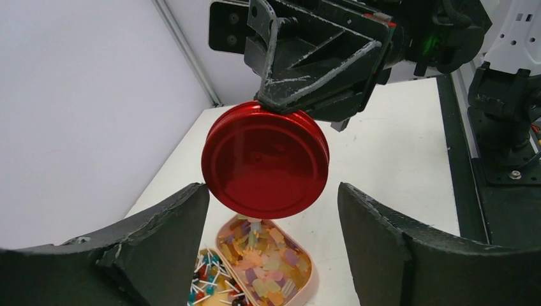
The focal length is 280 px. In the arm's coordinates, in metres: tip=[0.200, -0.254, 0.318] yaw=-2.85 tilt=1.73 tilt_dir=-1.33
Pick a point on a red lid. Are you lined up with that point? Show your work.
Red lid: at (265, 150)
Where the gripper would land, going straight down: (271, 189)
Error right in the image ≈ 0.005 m, after correcting for the viewing angle (in raw pixels, the point is left of the landing spot)
Error up in the image ≈ 0.000 m
Image right, in the arm's axes = (cos(yaw), sin(yaw)) = (cos(-2.85), sin(-2.85)) = (-0.958, -0.287)
Image up, in the arm's axes = (-sin(yaw), cos(yaw)) = (0.287, -0.958)
Move = error right × image right + error up × image up = 0.005 × (-0.958, -0.287) + 0.000 × (0.287, -0.958) = (-0.005, -0.001) m
Target = tip + move = (0.200, -0.254) + (-0.005, -0.001) = (0.195, -0.255) m
Length of the move = √((-0.005)² + (-0.001)²) = 0.005 m
Lined up (within 0.02 m)? 0.005 < 0.02, so yes
